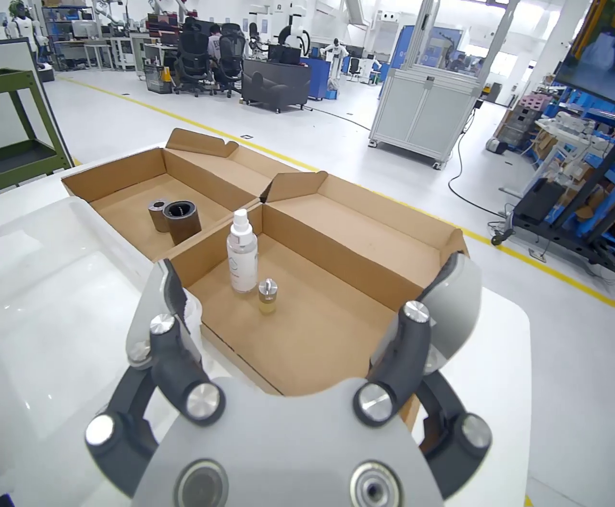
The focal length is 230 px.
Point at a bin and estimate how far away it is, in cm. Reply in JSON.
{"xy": [57, 287], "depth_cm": 32.1}
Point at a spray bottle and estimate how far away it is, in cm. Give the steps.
Pixel: (241, 255)
Endpoints: (227, 251), (257, 251)
Size in pixels = 257 − 227 = 30 px
Physical size ≈ 3.8 cm
Depth = focal length × physical size ÷ size in pixels = 230 × 3.8 ÷ 30 = 29.1 cm
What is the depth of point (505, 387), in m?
0.285
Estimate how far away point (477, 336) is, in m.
0.341
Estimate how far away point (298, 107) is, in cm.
380.4
